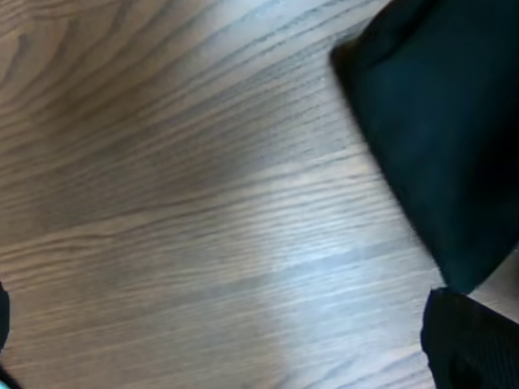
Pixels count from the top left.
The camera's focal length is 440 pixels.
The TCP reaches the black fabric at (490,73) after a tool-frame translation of 0.159 m to the right, 0.001 m up and 0.176 m forward.
